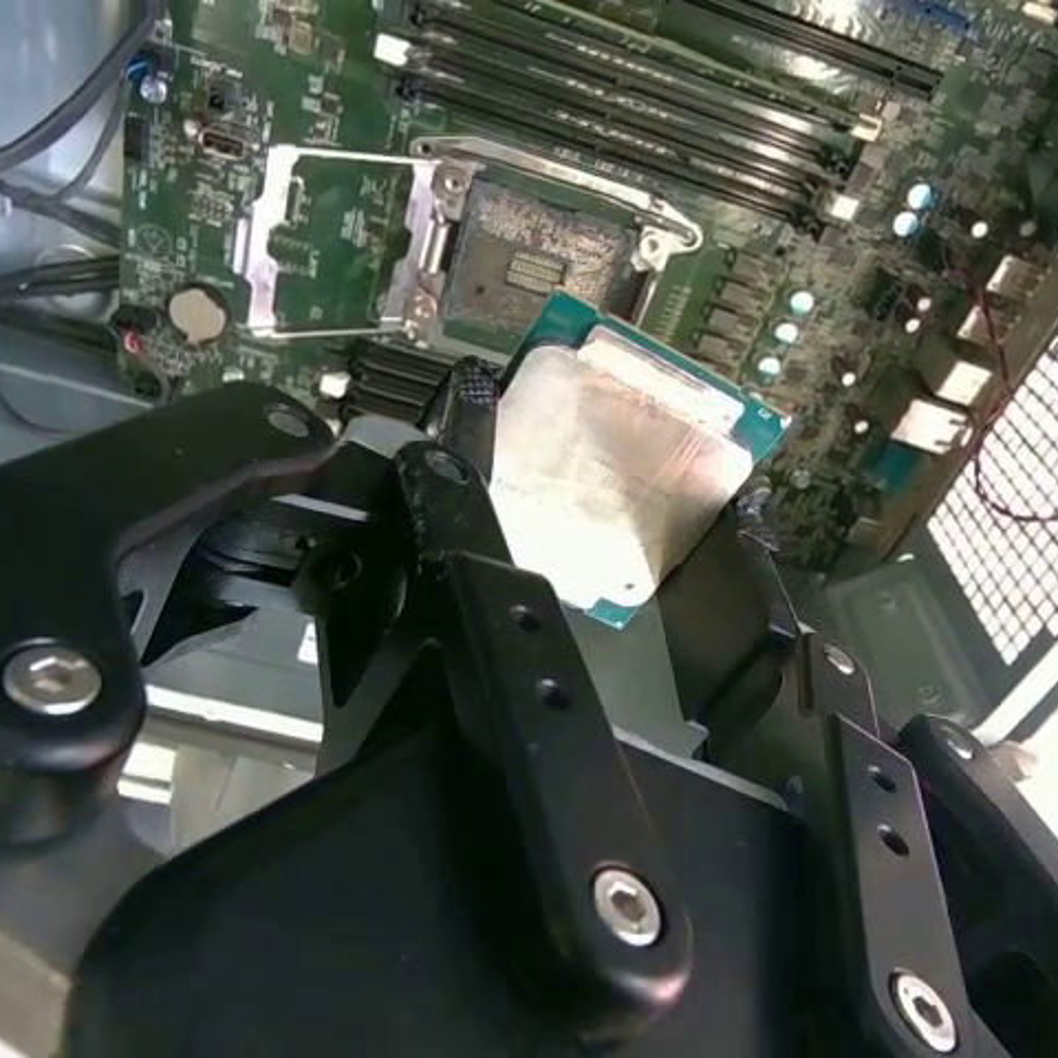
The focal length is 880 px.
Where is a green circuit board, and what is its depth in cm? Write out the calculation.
Pixel: (867, 100)
Opposite edges: (154, 76), (965, 302)
Size in the image = √((965 − 154)² + (302 − 76)²) = 842 px
Real size ≈ 28.2 cm
Distance = focal length × real size ÷ size in the image = 880 × 28.2 ÷ 842 = 29.5 cm
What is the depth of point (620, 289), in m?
0.311
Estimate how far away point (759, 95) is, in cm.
27.2
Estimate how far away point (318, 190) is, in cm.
29.5
